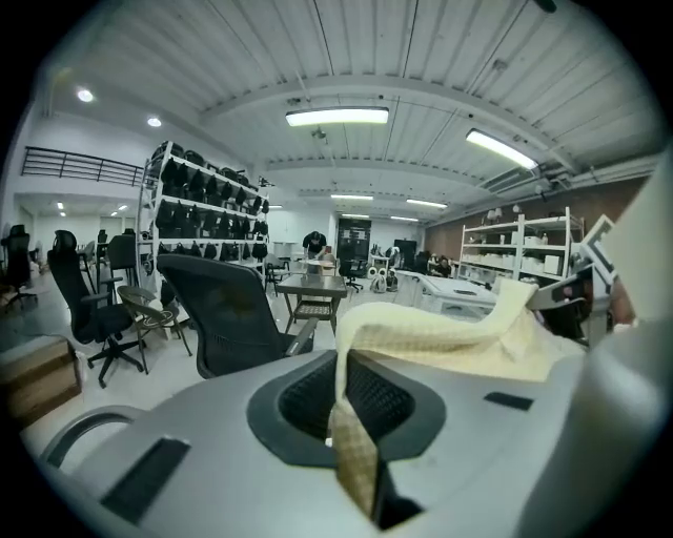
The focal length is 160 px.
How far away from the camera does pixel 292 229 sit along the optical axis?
4.837 m

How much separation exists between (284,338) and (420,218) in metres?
5.208

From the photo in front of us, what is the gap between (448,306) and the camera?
1278mm

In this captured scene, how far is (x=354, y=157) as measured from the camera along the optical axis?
2.887m

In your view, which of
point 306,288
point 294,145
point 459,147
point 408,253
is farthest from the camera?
point 408,253

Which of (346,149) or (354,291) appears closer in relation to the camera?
(346,149)

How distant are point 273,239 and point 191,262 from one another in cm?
511.7

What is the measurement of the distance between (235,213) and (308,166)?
79.99 inches

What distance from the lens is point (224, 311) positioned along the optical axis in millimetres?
401

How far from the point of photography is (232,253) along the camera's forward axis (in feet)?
6.919

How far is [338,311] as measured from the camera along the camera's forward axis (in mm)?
2505

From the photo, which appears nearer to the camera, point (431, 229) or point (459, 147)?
point (459, 147)

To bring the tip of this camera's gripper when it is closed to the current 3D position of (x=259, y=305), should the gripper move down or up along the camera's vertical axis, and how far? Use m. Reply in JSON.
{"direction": "down", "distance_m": 0.033}

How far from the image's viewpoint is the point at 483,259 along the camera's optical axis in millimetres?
2987

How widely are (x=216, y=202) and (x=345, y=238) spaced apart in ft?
13.140

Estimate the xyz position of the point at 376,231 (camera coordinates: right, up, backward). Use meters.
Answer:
(1.275, 1.322, -5.181)

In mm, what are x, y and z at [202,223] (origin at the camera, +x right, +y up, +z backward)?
(-1689, 587, -1550)

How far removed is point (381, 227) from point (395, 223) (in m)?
0.513

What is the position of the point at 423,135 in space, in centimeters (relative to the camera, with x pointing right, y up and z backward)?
(132.0, 214.1, -185.4)

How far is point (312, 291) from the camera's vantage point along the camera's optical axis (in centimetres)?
134.8

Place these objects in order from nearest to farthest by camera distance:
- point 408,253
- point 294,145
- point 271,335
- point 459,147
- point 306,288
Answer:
1. point 271,335
2. point 306,288
3. point 459,147
4. point 294,145
5. point 408,253

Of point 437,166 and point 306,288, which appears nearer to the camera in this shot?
point 306,288

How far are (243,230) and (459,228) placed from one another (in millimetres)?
5857

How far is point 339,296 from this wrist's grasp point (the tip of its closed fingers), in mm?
1264

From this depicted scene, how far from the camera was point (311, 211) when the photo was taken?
183.30 inches

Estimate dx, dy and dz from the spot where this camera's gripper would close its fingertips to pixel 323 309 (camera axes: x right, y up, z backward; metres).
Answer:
(-0.183, -0.375, -1.594)

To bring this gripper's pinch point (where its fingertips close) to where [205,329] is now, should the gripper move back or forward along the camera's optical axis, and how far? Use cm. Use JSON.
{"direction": "forward", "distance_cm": 39.8}
